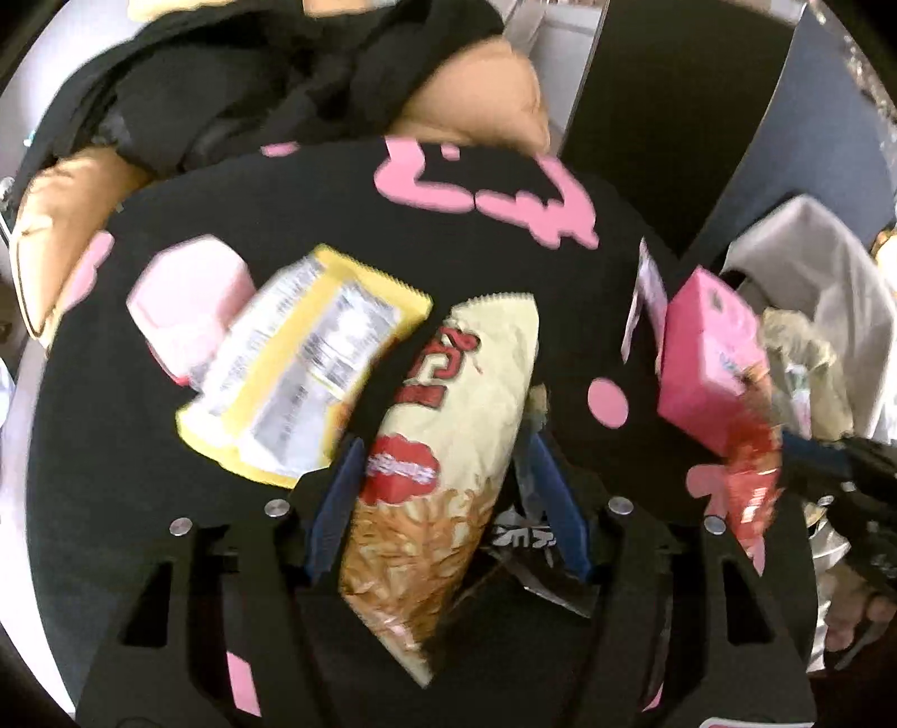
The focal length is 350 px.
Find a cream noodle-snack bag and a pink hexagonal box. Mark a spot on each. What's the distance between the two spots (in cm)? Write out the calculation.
Cream noodle-snack bag: pixel (471, 359), depth ≈ 13.1 cm
Pink hexagonal box: pixel (185, 303), depth ≈ 11.5 cm
Offset in the image plane ≈ 12.3 cm
Depth offset = 13.1 - 11.5 = 1.6 cm
Total distance = sqrt(offset in the image plane^2 + depth offset^2) = sqrt(12.3^2 + 1.6^2) = 12.4 cm
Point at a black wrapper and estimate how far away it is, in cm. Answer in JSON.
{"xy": [527, 544], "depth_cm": 11.8}
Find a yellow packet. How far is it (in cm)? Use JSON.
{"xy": [314, 370], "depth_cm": 13.0}
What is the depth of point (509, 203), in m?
0.257
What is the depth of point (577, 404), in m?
0.163
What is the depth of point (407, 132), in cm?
36.0
